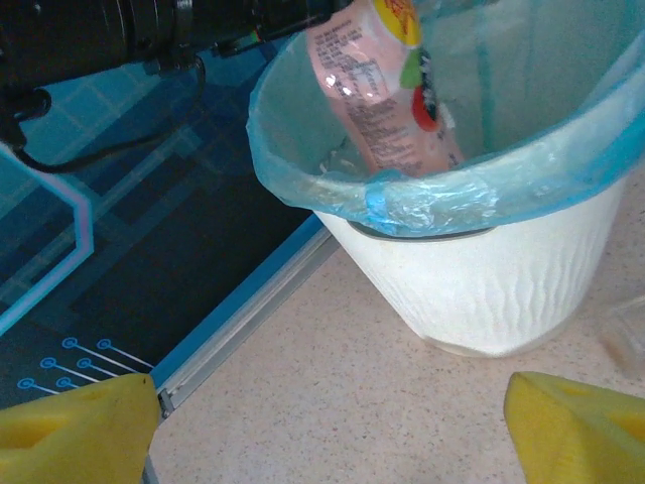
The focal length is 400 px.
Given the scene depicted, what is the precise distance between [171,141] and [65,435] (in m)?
0.466

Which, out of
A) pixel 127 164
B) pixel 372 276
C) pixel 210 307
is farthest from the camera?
pixel 210 307

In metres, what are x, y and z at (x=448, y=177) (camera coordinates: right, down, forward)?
(0.057, -0.031, 0.181)

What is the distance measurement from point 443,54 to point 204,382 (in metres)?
0.501

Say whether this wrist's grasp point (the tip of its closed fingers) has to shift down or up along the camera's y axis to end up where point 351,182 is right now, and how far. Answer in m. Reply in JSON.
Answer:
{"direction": "up", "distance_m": 0.068}

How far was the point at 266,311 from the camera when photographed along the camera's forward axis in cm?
58.1

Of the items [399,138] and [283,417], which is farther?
[283,417]

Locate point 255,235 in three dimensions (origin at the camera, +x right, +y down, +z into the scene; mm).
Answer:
(-107, -17, 618)

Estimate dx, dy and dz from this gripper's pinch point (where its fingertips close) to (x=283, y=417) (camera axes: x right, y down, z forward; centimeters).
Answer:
(-5.0, 17.1, 37.7)

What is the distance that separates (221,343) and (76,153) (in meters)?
0.313

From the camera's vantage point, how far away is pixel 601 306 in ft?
1.283

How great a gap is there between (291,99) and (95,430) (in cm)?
29.4

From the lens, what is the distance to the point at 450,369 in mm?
420

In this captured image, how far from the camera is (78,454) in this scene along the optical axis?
0.213 ft

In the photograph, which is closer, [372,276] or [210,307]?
[372,276]

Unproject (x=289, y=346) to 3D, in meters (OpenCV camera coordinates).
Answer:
(-0.045, 0.133, 0.524)

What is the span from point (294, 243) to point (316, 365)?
0.223 metres

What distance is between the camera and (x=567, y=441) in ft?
0.234

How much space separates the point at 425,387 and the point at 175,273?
0.370 m

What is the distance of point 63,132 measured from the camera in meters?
0.409

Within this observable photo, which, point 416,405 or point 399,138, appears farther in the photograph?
point 416,405

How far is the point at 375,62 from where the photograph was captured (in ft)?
0.703

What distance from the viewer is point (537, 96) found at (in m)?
0.351

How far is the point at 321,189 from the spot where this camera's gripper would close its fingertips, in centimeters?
13.8

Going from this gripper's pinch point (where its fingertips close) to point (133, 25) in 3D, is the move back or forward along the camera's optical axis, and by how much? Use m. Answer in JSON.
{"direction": "forward", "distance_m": 0.040}

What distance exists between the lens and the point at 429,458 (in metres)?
0.382

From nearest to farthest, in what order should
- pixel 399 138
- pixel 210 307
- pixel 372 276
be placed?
1. pixel 399 138
2. pixel 372 276
3. pixel 210 307
